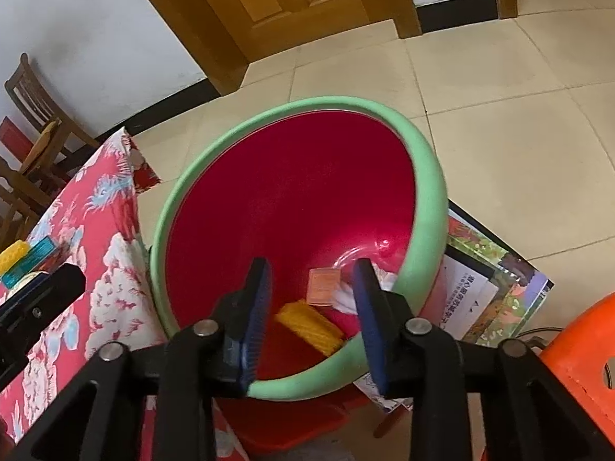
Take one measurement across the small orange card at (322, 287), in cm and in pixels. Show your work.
Real size ≈ 5.1 cm
Edges: (320, 306), (325, 268)
Size in the image = √((325 - 320)² + (306 - 268)²) = 38 px
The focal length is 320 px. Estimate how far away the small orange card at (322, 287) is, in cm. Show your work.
Depth = focal length × real size / size in the image = 320 × 5.1 / 38 = 42.9 cm
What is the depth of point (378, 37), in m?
1.274
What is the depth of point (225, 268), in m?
0.339
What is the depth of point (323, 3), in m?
1.309
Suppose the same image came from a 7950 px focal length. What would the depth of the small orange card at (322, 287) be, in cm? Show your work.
Depth = focal length × real size / size in the image = 7950 × 5.1 / 38 = 1067.0 cm
